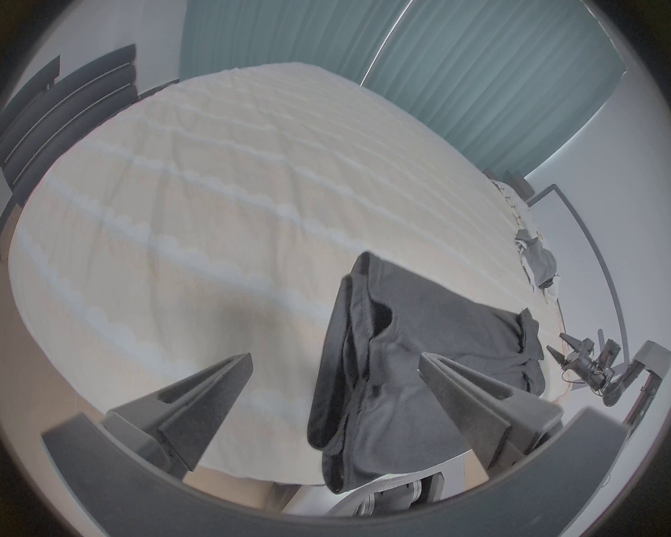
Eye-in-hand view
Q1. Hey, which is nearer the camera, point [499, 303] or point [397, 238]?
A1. point [397, 238]

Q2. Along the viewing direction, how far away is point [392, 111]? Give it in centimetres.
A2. 64.7 cm

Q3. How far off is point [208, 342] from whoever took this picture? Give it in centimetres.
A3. 10.3 cm

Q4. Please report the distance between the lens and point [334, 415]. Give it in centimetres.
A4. 11.0 cm

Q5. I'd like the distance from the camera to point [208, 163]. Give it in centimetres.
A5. 16.0 cm

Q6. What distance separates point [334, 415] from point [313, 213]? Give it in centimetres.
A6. 18.3 cm

